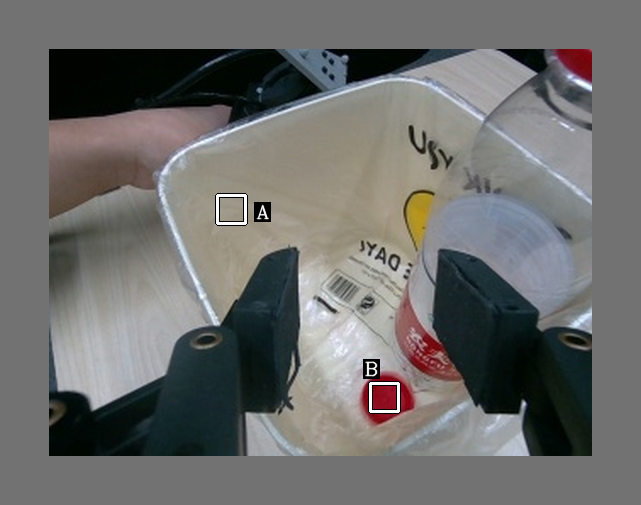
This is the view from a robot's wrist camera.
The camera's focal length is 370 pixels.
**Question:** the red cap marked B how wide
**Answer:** About 0.031 m, judging by the image.

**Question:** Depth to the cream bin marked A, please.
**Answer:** Estimated at 0.208 m.

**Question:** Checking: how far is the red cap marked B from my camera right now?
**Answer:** Close to 0.238 m.

